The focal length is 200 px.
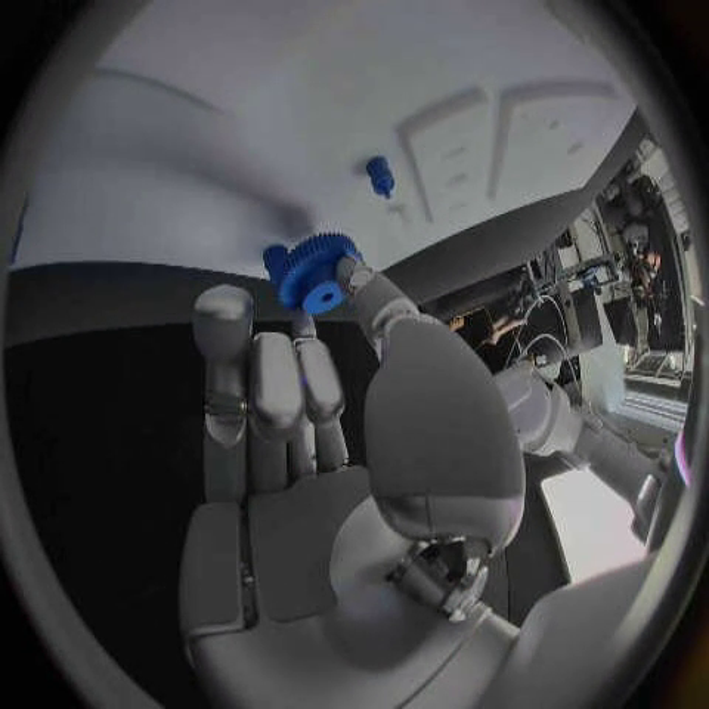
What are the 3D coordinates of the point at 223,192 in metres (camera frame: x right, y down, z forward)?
(-0.070, -0.073, 0.085)

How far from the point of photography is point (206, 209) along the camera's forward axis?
0.289 ft

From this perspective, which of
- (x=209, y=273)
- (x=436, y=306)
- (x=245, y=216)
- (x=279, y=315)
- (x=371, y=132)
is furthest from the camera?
(x=436, y=306)

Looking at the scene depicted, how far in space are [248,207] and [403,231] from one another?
14.8 centimetres

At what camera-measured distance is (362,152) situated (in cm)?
9.2

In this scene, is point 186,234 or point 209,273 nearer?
point 186,234

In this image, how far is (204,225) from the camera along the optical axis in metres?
0.098

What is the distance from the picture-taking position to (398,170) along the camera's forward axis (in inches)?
4.27

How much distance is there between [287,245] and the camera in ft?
0.512

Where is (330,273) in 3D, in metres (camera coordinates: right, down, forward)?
(-0.012, -0.042, 0.125)

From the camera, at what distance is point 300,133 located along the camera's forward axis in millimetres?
72

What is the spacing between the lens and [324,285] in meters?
0.126

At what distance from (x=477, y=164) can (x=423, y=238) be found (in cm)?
10.9

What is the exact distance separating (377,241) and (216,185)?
0.506ft

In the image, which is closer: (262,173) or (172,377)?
(262,173)

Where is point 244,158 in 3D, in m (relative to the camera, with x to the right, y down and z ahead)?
(-0.052, -0.078, 0.073)

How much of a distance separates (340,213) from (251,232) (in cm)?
6.8

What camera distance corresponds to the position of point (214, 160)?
0.216ft

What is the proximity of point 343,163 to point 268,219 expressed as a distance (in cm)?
5.9

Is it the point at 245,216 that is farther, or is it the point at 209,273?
the point at 209,273

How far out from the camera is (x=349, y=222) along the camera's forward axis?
0.501 ft

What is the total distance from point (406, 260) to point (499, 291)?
1.206 m

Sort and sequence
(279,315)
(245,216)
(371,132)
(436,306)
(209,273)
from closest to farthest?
(371,132) → (245,216) → (209,273) → (279,315) → (436,306)
